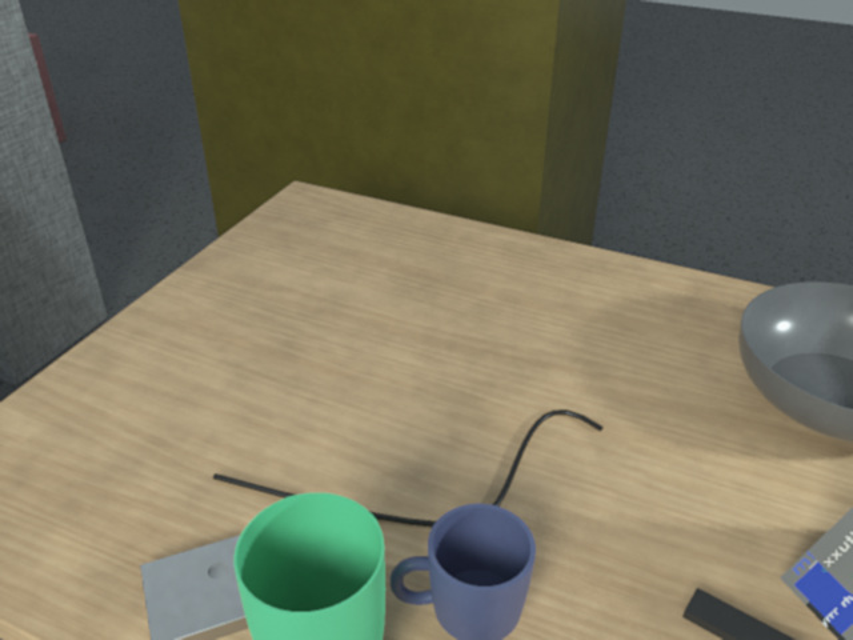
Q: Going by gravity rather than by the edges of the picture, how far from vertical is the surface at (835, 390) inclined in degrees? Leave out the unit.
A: 90
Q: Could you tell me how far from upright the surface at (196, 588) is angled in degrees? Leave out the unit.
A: 90
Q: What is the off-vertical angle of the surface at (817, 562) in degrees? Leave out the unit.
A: 42
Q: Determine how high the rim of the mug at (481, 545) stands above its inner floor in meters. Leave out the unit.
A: 0.068
